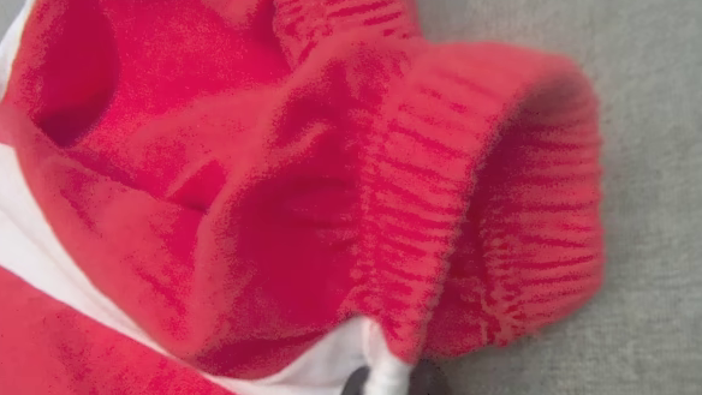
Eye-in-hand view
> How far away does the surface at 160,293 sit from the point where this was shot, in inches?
About 4.2 inches.
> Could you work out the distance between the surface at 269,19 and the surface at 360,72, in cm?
About 4.5 centimeters.
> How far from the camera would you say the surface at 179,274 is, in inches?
About 4.3 inches.
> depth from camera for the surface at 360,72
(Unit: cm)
About 8.6 centimeters.
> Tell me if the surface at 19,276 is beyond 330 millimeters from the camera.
No.
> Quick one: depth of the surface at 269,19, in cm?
About 12.4 centimeters.
